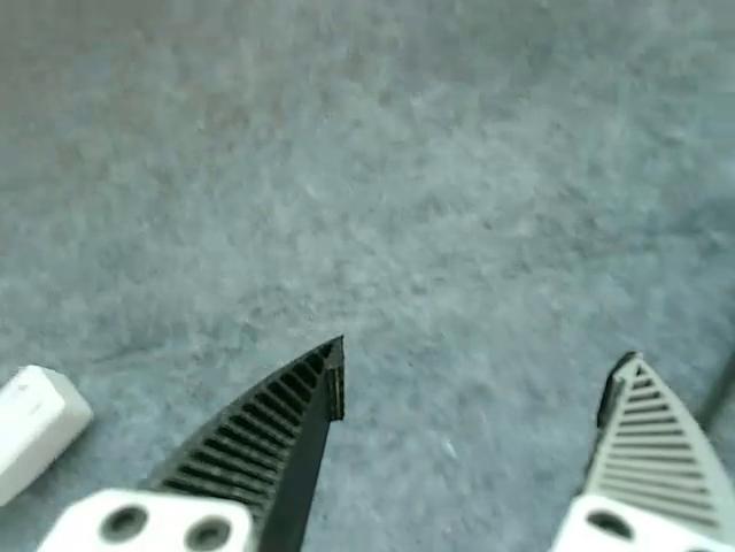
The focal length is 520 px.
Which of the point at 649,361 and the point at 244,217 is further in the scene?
the point at 244,217

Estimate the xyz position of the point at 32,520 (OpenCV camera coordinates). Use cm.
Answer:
(-13.4, 9.8, 20.7)

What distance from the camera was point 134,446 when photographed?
0.205 metres

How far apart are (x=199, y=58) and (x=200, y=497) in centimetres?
23.9

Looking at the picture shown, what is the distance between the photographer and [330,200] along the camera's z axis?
215 millimetres

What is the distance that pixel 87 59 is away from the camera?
284mm

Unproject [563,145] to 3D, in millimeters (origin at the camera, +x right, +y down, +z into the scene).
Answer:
(74, -49, 197)

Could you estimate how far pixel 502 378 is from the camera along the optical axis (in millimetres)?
177

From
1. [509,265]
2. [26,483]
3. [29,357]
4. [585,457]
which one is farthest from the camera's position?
[29,357]

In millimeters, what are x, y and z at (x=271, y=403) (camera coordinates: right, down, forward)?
(-19, 25, 101)

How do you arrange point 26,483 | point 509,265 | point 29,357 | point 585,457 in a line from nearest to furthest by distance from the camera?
point 585,457
point 509,265
point 26,483
point 29,357

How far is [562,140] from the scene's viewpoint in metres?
0.198

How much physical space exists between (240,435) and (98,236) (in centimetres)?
18.8

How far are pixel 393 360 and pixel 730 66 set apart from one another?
165mm

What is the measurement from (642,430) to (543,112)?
148 millimetres

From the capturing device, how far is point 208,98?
0.825 ft

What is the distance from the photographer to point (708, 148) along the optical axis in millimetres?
183

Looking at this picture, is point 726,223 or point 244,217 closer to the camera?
point 726,223

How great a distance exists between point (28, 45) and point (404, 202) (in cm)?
25.6

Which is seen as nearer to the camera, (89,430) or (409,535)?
(409,535)

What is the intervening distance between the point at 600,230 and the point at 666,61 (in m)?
0.074

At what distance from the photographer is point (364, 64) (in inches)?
9.19

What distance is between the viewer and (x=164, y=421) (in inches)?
8.05
